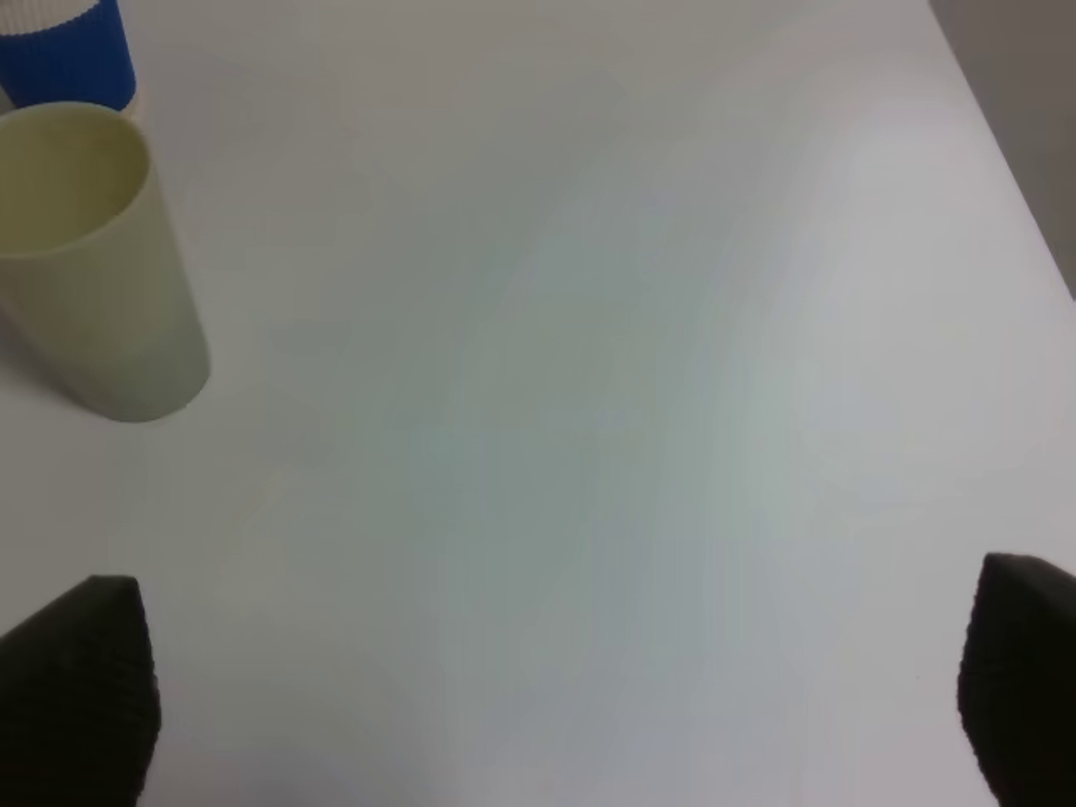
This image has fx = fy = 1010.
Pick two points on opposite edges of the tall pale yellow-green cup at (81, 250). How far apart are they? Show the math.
True size ~ 11.9 cm
Edges: (39, 106), (131, 420)
Size in the image = sqrt((131 - 39)**2 + (420 - 106)**2) = 327 px
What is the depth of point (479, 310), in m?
0.440
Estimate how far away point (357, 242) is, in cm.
46.4
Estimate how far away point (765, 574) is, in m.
0.365
